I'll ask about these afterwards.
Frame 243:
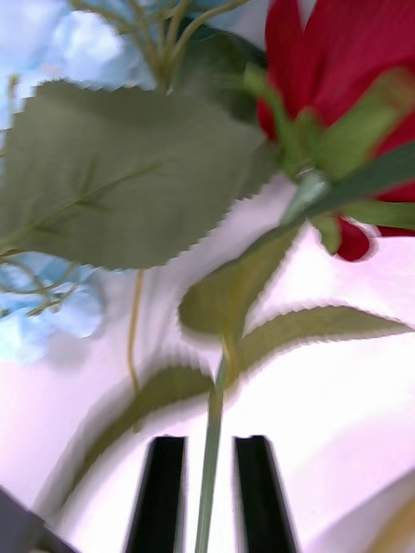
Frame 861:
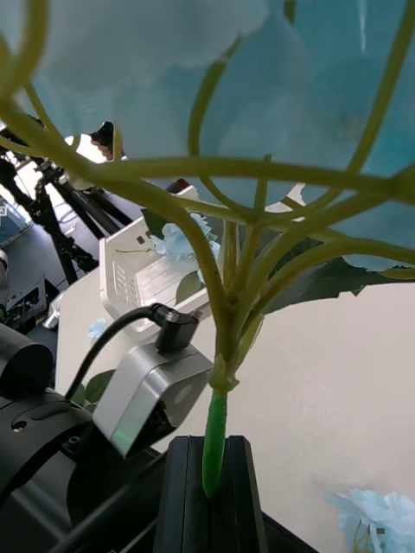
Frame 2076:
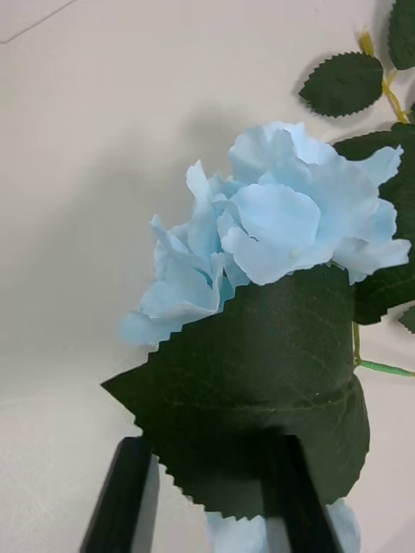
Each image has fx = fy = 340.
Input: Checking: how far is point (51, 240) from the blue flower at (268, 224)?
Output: 10.2 centimeters
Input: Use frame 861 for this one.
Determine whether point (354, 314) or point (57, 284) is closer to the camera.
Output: point (354, 314)
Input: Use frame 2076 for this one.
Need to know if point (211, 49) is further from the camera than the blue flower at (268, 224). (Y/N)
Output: Y
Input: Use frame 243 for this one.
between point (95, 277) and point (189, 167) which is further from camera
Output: point (95, 277)
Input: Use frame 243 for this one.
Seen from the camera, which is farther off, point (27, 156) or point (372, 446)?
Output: point (372, 446)
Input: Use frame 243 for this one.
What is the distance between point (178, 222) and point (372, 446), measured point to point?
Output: 17.3 centimeters
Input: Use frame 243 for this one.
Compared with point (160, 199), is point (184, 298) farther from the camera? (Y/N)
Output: Y
